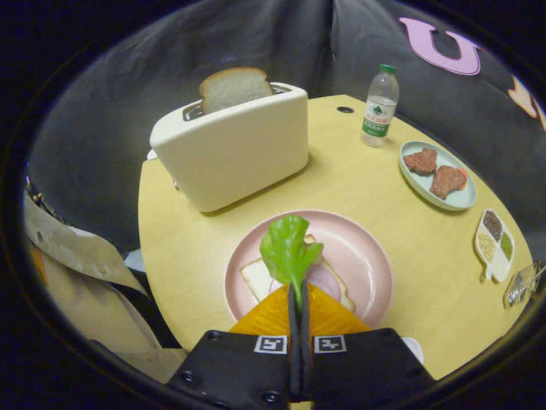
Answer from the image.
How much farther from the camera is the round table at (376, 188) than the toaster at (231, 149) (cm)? 7.6
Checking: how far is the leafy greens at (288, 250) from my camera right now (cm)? 15.0
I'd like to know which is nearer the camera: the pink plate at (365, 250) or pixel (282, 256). pixel (282, 256)
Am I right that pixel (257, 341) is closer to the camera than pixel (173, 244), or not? yes
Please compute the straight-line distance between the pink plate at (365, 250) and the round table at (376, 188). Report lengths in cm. 14.9
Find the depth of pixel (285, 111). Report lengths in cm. 20.8
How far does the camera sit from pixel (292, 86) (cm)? 21.3
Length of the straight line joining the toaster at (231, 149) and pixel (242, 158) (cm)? 2.4
